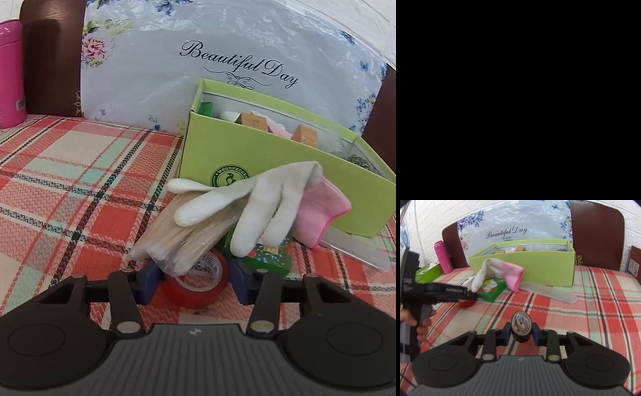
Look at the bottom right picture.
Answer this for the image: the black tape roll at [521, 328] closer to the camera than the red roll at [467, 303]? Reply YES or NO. YES
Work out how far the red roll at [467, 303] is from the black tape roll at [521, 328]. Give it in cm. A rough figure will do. 18 centimetres
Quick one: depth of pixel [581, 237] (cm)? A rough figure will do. 30 centimetres
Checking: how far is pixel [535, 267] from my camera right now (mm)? 246 millimetres
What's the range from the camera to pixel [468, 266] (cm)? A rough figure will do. 51 centimetres
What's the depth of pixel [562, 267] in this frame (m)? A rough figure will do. 0.23 metres
